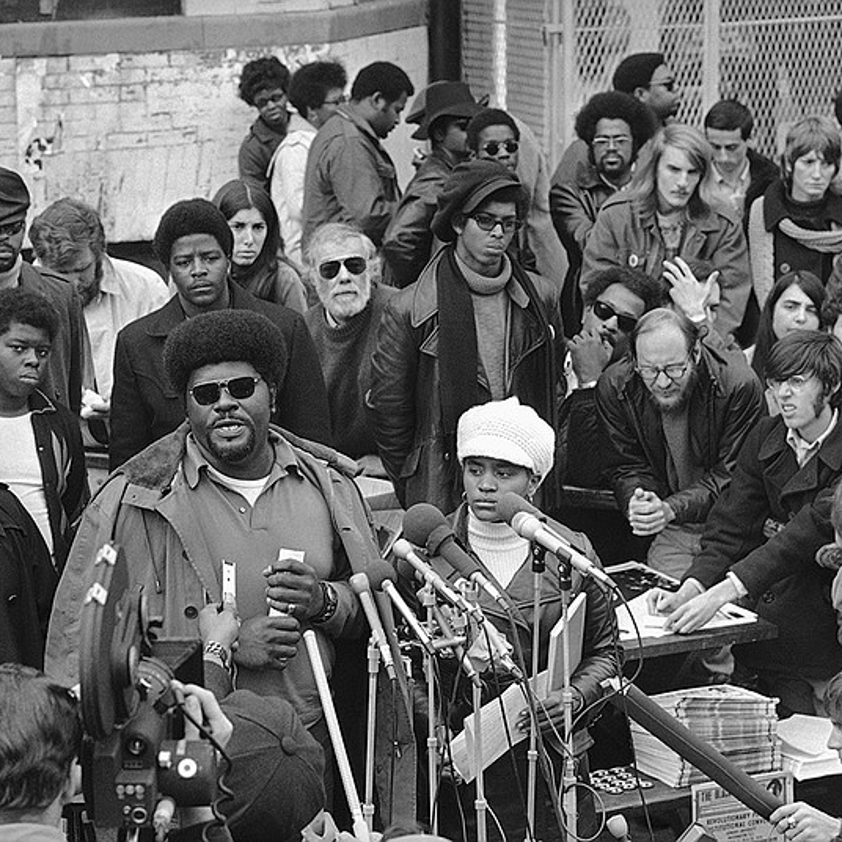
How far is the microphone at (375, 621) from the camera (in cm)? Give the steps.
Edges: (355, 574), (397, 678)
Physical size parallel to the image plane ≈ 26.3 cm
Apparent size = √((397 − 355)² + (678 − 574)²) = 112 px
Focal length ≈ 2080 px
Depth = focal length × physical size ÷ apparent size = 2080 × 26.3 ÷ 112 = 488.4 cm
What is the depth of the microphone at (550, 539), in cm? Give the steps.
Edges: (502, 495), (617, 597)
Physical size parallel to the image plane ≈ 36.3 cm
Apparent size = √((617 − 502)² + (597 − 495)²) = 154 px
Depth = focal length × physical size ÷ apparent size = 2080 × 36.3 ÷ 154 = 490.3 cm
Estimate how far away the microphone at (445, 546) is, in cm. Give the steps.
Edges: (401, 523), (512, 606)
Physical size parallel to the image plane ≈ 35.9 cm
Apparent size = √((512 − 401)² + (606 − 523)²) = 139 px
Depth = focal length × physical size ÷ apparent size = 2080 × 35.9 ÷ 139 = 537.2 cm
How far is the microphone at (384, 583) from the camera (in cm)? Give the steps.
Edges: (377, 559), (430, 653)
Physical size parallel to the image plane ≈ 25.9 cm
Apparent size = √((430 − 377)² + (653 − 559)²) = 108 px
Depth = focal length × physical size ÷ apparent size = 2080 × 25.9 ÷ 108 = 498.8 cm
